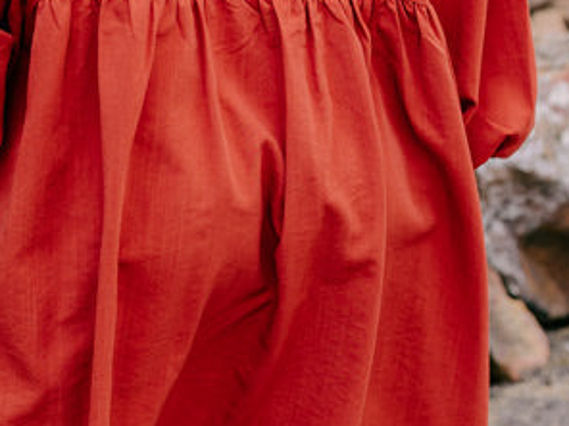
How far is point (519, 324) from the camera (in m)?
3.54
